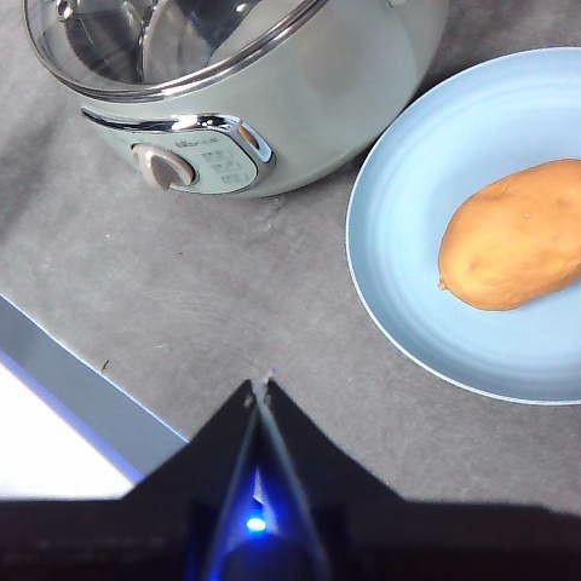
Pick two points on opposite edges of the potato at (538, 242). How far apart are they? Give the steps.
Real span: about 6.1 cm
Edge pixels: (510, 174), (558, 289)
Apparent span = sqrt((558 - 510)^2 + (289 - 174)^2) = 125 px
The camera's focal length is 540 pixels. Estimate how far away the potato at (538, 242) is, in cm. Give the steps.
Distance = focal length * real span / apparent span = 540 * 6.1 / 125 = 26.4 cm
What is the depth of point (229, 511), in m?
0.085
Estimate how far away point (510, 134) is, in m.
0.328
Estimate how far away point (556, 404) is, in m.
0.260
